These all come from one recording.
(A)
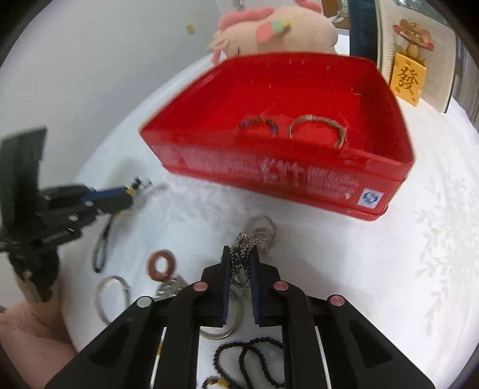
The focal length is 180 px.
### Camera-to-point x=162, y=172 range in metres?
0.225

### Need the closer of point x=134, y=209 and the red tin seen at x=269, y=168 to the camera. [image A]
red tin seen at x=269, y=168

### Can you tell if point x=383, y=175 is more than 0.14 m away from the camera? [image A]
No.

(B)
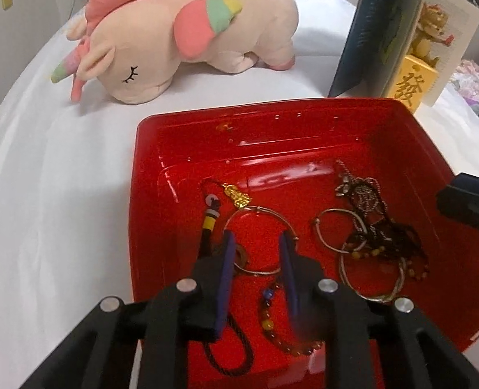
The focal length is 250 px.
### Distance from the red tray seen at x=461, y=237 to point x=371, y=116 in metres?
0.149

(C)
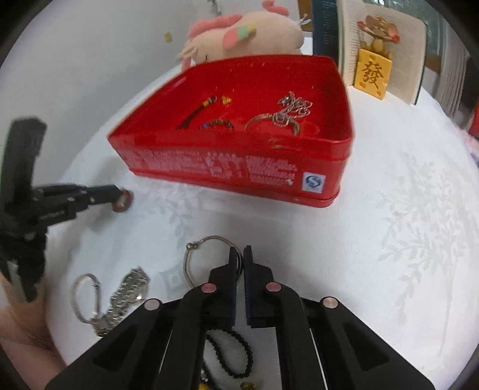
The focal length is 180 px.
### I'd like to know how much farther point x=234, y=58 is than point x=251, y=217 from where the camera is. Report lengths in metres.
0.089

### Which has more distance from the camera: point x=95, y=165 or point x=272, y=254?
point x=95, y=165

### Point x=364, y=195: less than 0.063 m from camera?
No.

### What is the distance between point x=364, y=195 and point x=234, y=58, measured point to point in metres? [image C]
0.287

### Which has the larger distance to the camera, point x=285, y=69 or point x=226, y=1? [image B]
point x=285, y=69

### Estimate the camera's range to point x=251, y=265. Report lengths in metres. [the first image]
0.099

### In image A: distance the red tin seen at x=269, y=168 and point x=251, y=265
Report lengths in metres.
0.068

